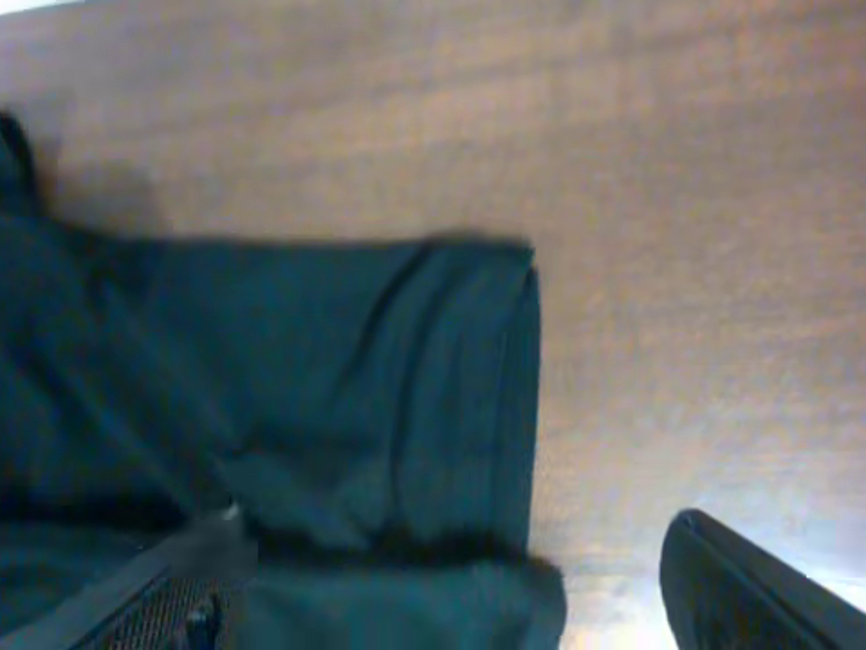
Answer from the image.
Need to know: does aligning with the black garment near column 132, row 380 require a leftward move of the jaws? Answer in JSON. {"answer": true}
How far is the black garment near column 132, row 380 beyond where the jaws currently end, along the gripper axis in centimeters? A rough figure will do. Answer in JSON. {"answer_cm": 25}
